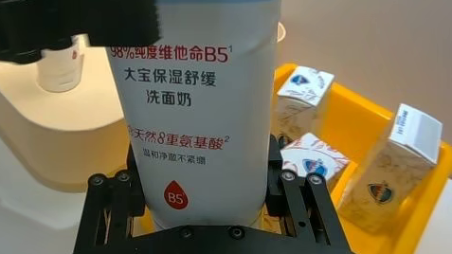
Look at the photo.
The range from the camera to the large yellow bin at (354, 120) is 381 millimetres.
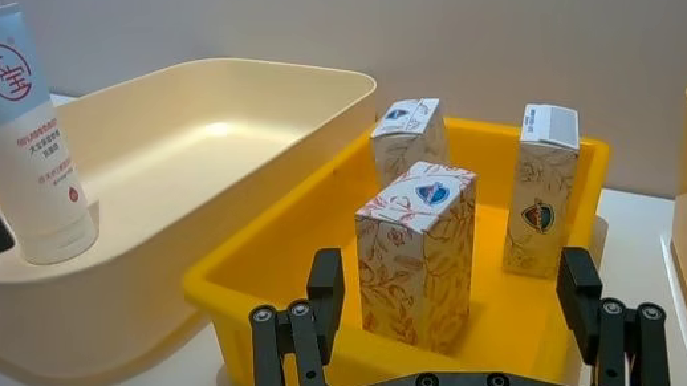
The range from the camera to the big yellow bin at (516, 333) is 306 millimetres.
